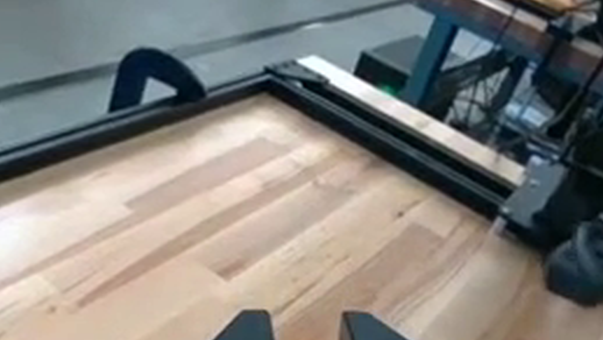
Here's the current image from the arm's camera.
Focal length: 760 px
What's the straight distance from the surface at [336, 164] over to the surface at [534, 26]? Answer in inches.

I get 46.4 inches.

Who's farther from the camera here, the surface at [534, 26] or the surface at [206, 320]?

The surface at [534, 26] is the more distant one.

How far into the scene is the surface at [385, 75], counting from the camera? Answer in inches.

94.6 inches.

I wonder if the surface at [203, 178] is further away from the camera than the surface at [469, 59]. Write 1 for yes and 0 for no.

0

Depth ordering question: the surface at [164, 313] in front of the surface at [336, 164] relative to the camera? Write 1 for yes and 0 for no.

1

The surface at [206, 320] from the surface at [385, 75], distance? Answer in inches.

Roughly 76.4 inches.

